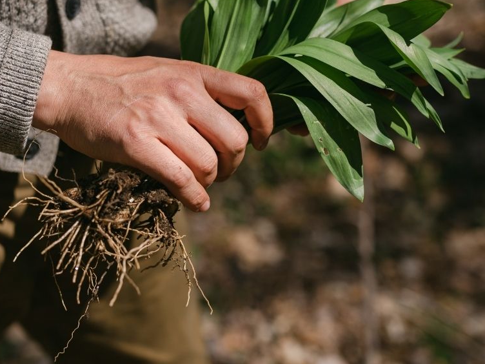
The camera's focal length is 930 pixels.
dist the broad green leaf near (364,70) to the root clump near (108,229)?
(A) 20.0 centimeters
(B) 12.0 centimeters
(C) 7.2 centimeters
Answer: A
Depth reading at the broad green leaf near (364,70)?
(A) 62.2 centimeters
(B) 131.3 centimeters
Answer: A
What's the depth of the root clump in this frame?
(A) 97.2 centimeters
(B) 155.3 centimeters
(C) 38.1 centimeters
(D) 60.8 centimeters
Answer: D
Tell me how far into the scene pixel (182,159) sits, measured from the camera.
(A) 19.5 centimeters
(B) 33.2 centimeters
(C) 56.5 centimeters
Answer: C
